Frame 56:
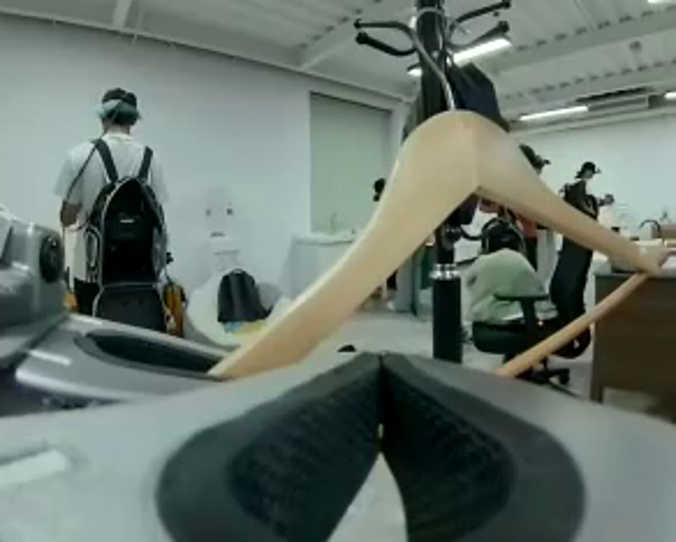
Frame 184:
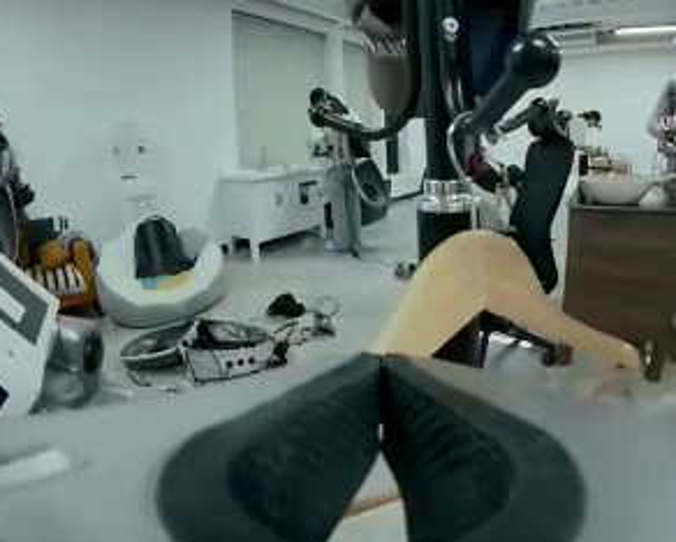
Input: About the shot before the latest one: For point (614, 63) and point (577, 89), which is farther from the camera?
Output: Of point (614, 63) and point (577, 89), the more remote from the camera is point (577, 89).
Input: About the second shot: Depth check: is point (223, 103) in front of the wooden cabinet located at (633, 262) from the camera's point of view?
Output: no
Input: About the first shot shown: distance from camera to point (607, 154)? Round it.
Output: The distance between the camera and point (607, 154) comes out to 3.8 metres.
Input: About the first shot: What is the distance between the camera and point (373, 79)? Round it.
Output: The range from the camera to point (373, 79) is 3.9 metres.
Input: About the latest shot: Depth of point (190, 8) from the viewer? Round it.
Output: From where the picture was taken, point (190, 8) is about 2.6 metres away.
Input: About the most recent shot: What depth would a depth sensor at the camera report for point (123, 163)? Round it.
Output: Along the camera's viewing axis, point (123, 163) is 2.5 metres out.
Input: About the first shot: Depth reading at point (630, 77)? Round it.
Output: The distance from the camera to point (630, 77) is 3.1 metres.
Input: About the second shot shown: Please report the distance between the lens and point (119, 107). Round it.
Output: Point (119, 107) has a depth from the camera of 2.5 metres.
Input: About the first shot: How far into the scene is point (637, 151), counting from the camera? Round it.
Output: The distance between the lens and point (637, 151) is 3.5 metres.
